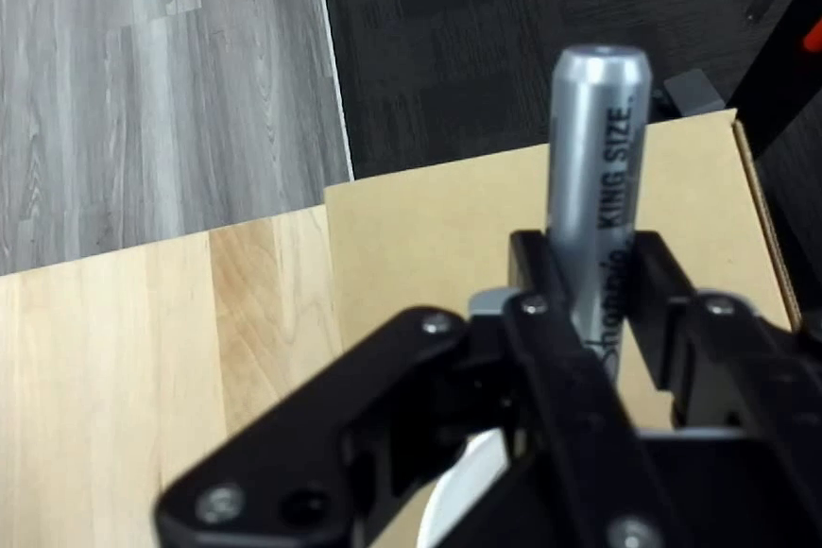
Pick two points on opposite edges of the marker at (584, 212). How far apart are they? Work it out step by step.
Physical span ≈ 2.0 cm
Edge pixels: (547, 210), (636, 215)
Apparent span = √((636 − 547)² + (215 − 210)²) = 89 px
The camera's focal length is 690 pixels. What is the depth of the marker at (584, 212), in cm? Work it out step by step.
Depth = focal length × physical span / apparent span = 690 × 2.0 / 89 = 15.5 cm
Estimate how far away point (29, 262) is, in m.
1.367
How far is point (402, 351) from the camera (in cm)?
11.2
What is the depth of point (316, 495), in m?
0.085
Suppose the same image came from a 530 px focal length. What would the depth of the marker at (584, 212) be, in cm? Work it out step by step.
Depth = focal length × physical span / apparent span = 530 × 2.0 / 89 = 11.9 cm
